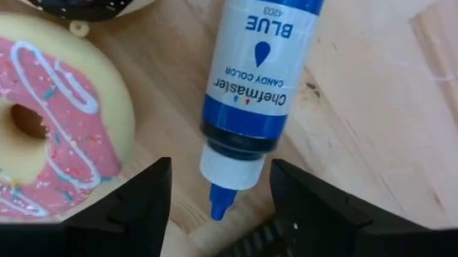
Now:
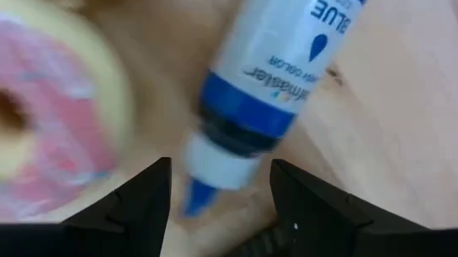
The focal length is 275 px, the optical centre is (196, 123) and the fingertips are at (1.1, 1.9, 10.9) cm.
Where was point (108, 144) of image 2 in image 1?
[112, 151]
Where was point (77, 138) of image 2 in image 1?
[84, 146]
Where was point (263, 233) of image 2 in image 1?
[255, 232]
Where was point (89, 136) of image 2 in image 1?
[95, 144]
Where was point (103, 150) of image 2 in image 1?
[108, 157]
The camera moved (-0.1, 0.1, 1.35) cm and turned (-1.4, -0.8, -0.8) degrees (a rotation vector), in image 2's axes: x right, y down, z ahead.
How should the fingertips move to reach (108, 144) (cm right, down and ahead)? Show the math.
Match in image 1: (112, 151)
Lens distortion: small
Without the rotation = (112, 151) rotated by (1.4, 0.8, 0.8) degrees = (116, 143)
Shift in x = 116 - 108 = 8 px, too small to triangulate
Estimated depth ~ 9.3 cm
Right of the camera = (x - centre x) * depth / focal length = (108 - 196) * 9.3 / 275 = -3.0 cm
Down from the camera = (y - centre y) * depth / focal length = (144 - 123) * 9.3 / 275 = 0.7 cm
From the fingertips = (right, down, depth) - fingertips = (-3.0, 0.7, 9.3) - (1.1, 1.9, 10.9) = (-4.1, -1.2, -1.6) cm
Between the fingers? maybe
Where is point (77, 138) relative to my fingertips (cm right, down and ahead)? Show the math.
Match in image 1: (84, 146)
Lens distortion: small, but the point shifts too little to triangulate reliably
Estimated depth ~ 8.9 cm
Right of the camera = (x - centre x) * depth / focal length = (77 - 196) * 8.9 / 275 = -3.9 cm
Down from the camera = (y - centre y) * depth / focal length = (138 - 123) * 8.9 / 275 = 0.5 cm
From the fingertips = (right, down, depth) - fingertips = (-3.9, 0.5, 8.9) - (1.1, 1.9, 10.9) = (-5.0, -1.4, -2.0) cm
Between the fingers? no
